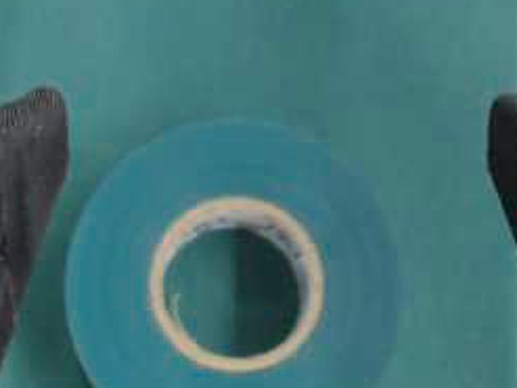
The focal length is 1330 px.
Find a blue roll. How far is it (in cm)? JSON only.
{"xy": [218, 175], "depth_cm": 29.0}
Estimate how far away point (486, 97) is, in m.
0.32
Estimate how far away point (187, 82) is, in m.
0.31
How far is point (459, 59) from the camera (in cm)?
32.3
